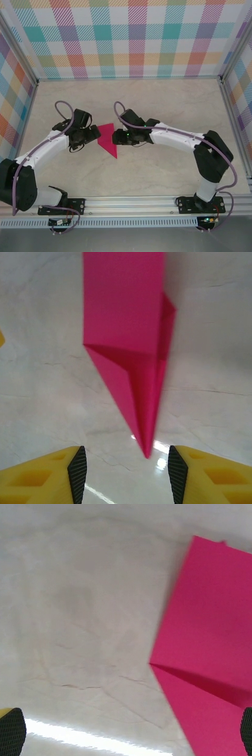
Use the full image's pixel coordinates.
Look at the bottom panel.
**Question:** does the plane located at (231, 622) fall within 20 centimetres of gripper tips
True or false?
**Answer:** true

